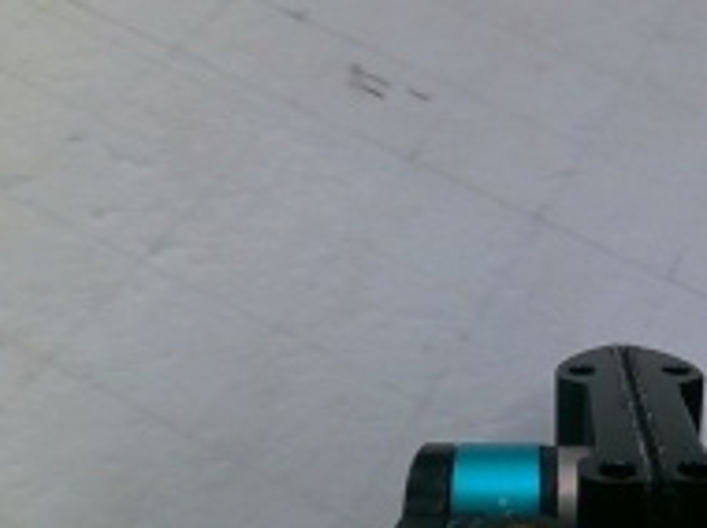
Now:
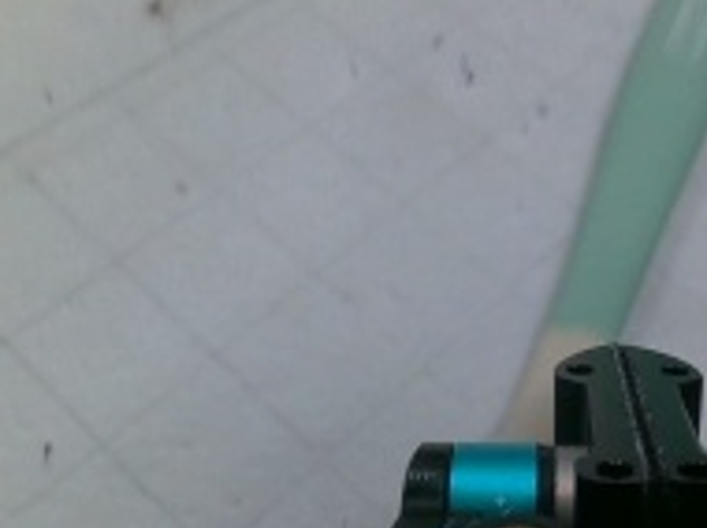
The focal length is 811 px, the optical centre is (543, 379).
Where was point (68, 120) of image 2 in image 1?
out of view
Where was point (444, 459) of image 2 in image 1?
on the gripper
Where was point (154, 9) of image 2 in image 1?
out of view
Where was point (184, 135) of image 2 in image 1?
out of view
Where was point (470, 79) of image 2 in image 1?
out of view
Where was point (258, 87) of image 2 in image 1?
out of view
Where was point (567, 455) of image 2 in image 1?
on the gripper
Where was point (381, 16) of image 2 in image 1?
out of view
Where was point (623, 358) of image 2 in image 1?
on the gripper
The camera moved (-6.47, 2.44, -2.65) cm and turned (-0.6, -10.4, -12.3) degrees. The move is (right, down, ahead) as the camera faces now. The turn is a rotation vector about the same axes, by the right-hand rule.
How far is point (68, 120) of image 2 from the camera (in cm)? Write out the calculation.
Same point in image 1: out of view, so can't triangulate
Estimated depth: about 13.7 cm
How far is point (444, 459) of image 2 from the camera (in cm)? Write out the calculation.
Same point in image 1: it moves with the camera, so can't triangulate
Estimated depth: about 8.3 cm
